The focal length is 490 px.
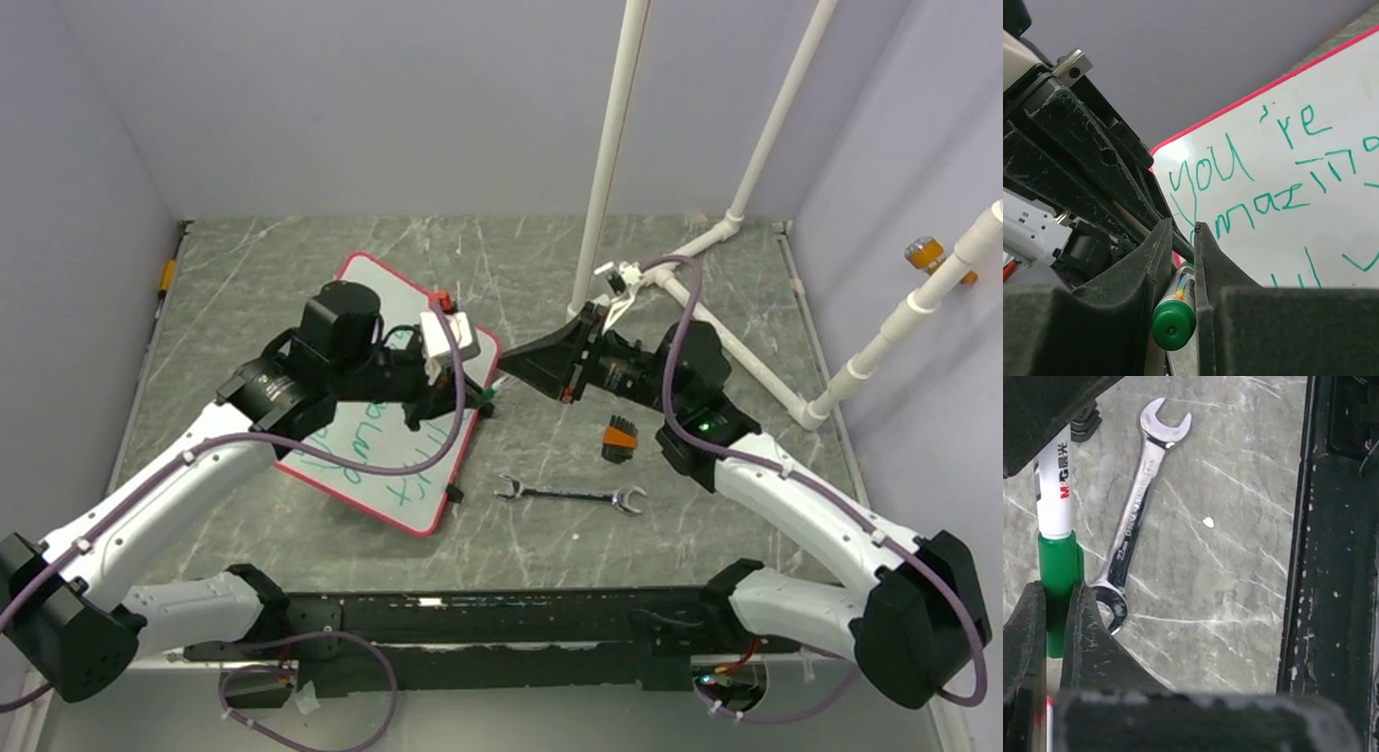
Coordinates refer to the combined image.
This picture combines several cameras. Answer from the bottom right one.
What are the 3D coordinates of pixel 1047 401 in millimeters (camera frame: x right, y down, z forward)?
(-31, -35, 100)

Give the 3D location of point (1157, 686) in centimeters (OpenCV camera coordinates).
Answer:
(-0.6, 1.9, 7.7)

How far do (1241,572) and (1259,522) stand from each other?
0.05 m

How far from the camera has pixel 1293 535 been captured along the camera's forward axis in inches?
17.67

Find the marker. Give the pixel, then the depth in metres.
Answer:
(1057, 486), 0.122 metres

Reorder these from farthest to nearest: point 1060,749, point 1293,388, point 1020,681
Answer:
point 1293,388
point 1020,681
point 1060,749

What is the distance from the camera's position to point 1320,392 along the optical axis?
481 millimetres

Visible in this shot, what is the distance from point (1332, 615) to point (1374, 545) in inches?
2.87

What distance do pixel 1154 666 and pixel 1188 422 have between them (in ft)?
0.71

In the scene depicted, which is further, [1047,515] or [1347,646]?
[1347,646]

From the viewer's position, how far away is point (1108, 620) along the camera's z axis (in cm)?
39.1

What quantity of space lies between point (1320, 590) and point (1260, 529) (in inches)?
2.75

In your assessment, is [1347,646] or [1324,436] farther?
[1324,436]

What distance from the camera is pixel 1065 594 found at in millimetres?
130

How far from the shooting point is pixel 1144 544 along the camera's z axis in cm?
41.5

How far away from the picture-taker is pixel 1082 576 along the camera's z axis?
140 millimetres

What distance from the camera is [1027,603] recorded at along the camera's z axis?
11.5 centimetres

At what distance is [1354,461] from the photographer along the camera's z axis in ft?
1.54

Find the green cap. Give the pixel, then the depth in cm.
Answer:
[1058,561], 13.0 cm
